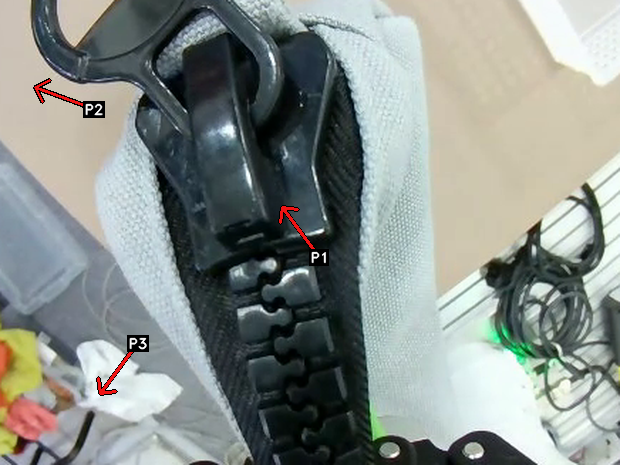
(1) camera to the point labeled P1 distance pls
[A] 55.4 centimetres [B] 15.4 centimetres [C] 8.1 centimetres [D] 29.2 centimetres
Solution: C
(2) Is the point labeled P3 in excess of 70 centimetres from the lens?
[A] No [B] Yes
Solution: B
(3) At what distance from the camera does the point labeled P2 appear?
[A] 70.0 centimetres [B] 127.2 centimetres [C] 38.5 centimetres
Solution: C
